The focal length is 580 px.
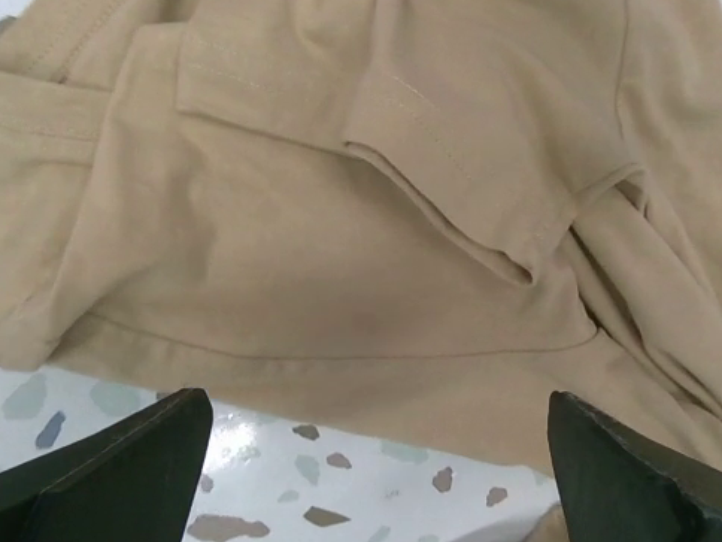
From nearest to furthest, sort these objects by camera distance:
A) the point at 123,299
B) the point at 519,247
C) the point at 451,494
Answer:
the point at 519,247 → the point at 123,299 → the point at 451,494

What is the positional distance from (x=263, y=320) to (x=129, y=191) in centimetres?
6.4

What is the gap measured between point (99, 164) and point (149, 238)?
0.029 meters

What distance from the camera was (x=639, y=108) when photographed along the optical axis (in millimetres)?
223

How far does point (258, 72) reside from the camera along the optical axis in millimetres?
205

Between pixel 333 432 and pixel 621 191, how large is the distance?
0.144 metres

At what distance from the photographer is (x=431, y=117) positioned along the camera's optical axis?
0.182 meters

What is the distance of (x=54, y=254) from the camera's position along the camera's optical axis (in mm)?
216

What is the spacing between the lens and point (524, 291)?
0.222 metres

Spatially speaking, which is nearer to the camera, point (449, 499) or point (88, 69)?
point (88, 69)

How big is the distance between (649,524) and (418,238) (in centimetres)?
14.8

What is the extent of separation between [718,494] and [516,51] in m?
0.178

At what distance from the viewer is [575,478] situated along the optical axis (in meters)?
0.119

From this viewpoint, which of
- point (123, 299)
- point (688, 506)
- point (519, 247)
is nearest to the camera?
point (688, 506)

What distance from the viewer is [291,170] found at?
21.5 cm

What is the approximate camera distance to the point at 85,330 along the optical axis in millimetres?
204

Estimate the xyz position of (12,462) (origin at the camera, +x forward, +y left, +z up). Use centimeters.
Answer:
(22.2, 13.0, -7.1)

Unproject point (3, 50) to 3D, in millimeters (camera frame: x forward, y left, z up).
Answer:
(211, 120, 74)

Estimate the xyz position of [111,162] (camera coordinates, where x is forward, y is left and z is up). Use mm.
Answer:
(207, 84, 37)

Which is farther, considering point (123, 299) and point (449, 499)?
point (449, 499)

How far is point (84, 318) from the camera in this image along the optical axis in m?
0.203

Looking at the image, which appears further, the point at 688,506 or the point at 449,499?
the point at 449,499
